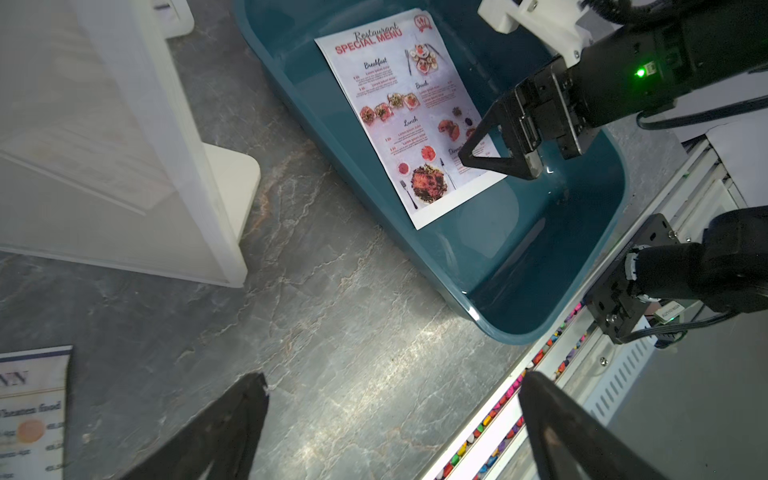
How much does the SPECIAL MENU sheet at (393, 69) measure along its longest side?

Approximately 8.4 inches.

How far does the camera sit from the SPECIAL MENU sheet at (393, 69)?

Approximately 11.7 inches.

